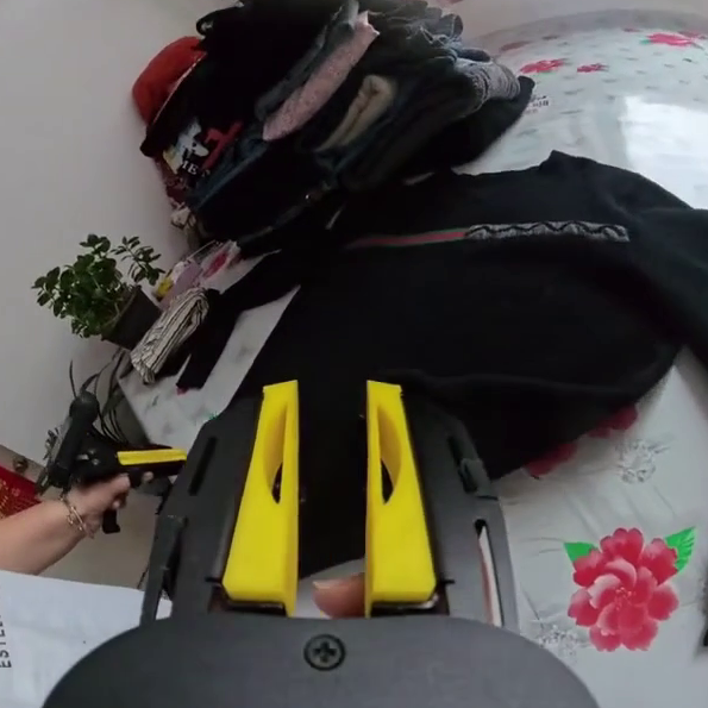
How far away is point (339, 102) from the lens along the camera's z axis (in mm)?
521

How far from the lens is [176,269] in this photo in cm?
127.0

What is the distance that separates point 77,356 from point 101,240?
2.138ft

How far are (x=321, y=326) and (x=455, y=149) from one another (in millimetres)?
412

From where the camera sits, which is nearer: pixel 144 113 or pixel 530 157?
pixel 530 157

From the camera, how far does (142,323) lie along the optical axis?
978 millimetres

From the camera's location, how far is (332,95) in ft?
1.642

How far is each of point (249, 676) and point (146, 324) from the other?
1.185 m

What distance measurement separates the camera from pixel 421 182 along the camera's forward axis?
587 mm

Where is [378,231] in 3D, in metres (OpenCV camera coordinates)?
(0.046, -0.212, 0.565)

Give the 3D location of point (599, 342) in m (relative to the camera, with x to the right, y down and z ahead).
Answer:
(0.210, -0.016, 0.247)

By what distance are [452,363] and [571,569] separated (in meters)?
0.212

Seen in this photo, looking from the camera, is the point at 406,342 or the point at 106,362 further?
the point at 106,362

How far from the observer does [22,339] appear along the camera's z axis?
1.061m

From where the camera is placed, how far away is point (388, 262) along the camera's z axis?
1.612ft

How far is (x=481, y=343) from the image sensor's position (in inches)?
12.76

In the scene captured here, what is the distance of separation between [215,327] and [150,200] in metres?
1.173

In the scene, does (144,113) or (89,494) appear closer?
(89,494)

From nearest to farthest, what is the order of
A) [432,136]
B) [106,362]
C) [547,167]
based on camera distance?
[547,167] < [432,136] < [106,362]

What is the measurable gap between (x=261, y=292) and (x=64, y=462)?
0.511 m

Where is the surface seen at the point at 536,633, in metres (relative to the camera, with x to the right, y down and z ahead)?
(0.130, 0.178, 0.155)

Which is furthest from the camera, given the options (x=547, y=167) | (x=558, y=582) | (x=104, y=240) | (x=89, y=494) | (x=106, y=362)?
(x=106, y=362)

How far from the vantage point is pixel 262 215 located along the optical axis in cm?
78.9
